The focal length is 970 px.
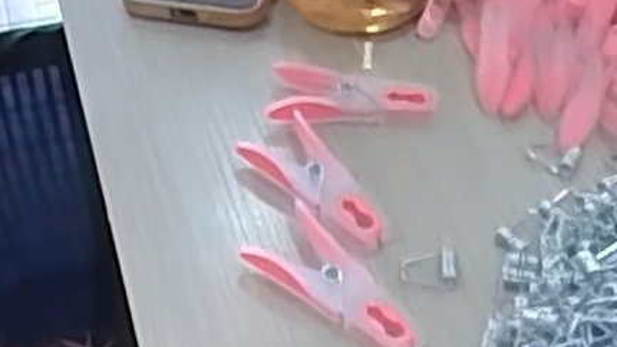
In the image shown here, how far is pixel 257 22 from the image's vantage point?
0.51 m

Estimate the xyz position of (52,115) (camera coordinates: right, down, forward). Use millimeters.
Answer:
(-296, -67, 1137)

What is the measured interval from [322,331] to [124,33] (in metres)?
0.23

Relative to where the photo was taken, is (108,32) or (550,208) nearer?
(550,208)

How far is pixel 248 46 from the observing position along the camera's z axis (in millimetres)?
499

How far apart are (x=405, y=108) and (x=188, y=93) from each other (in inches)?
4.27

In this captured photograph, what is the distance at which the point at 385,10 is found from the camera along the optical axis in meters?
0.51

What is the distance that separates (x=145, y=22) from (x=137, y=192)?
0.12 m

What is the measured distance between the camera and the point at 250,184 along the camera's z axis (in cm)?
42.8

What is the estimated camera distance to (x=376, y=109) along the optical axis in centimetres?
45.4

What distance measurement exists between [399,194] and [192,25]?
6.47 inches

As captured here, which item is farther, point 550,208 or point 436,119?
point 436,119

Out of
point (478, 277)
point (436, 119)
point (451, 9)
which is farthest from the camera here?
point (451, 9)

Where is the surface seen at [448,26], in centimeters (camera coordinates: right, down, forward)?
(7.3, -7.6, 50.9)

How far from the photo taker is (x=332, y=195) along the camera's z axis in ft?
1.35

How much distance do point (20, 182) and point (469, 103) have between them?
2.800 ft

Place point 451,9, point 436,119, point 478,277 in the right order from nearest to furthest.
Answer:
point 478,277
point 436,119
point 451,9

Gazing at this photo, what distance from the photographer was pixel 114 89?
19.82 inches

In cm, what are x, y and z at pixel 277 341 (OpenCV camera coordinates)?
(-1.2, 6.5, 37.5)

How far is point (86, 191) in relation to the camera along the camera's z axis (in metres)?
1.22

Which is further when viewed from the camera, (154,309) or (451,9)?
(451,9)

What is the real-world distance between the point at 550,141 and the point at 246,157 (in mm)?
138

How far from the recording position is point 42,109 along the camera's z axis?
3.703 ft
